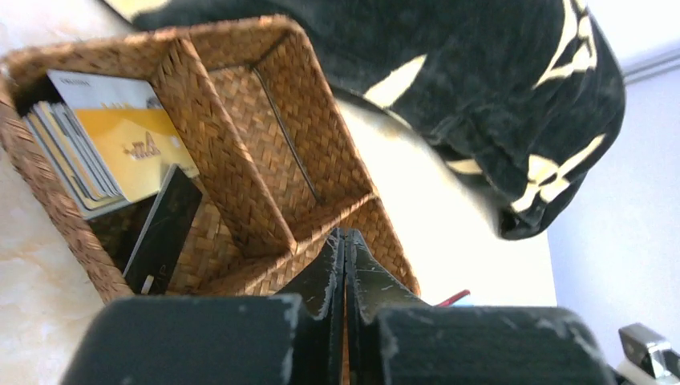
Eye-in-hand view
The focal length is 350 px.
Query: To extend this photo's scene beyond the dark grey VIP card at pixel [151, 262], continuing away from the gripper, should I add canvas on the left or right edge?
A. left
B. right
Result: A. left
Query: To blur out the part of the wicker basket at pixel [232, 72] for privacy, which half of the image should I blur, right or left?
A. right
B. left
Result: B. left
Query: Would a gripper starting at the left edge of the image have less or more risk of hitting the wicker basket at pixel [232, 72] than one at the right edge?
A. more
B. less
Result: A. more
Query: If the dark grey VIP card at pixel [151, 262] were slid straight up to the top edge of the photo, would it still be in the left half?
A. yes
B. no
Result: A. yes
